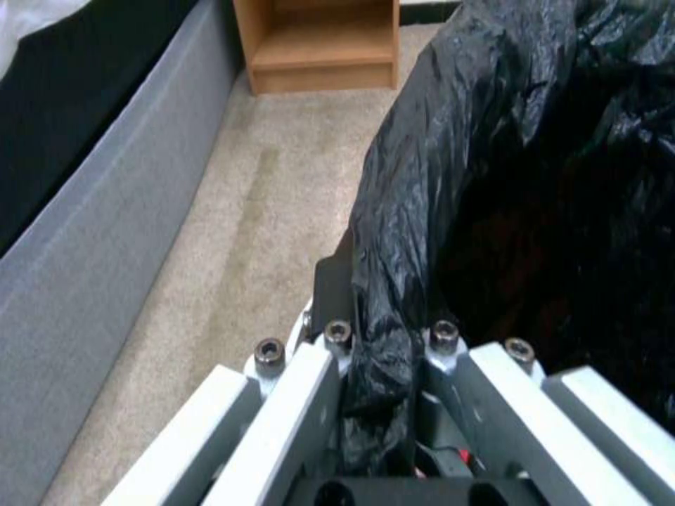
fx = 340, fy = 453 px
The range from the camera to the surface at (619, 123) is 6 inches.
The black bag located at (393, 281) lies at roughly 4 inches from the camera.
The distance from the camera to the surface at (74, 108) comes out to 20 inches.
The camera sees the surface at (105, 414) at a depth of 19 inches.
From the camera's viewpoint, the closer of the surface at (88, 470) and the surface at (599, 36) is the surface at (599, 36).
